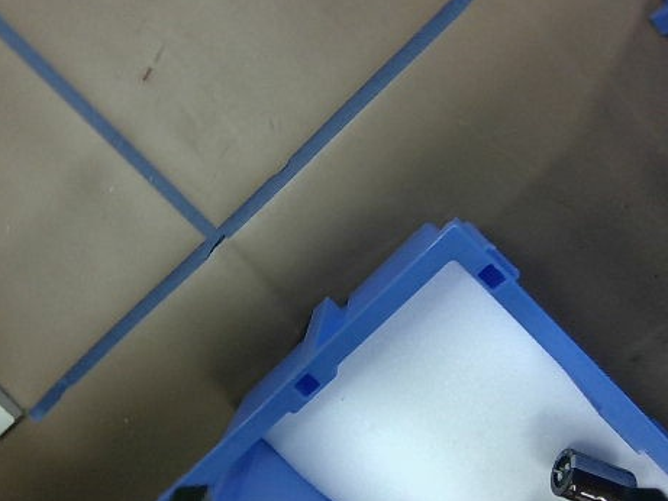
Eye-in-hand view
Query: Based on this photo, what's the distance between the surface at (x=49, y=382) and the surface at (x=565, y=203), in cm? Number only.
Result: 36.4
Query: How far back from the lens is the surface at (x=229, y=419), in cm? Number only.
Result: 45.7
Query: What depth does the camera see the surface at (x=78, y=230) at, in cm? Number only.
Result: 44.2
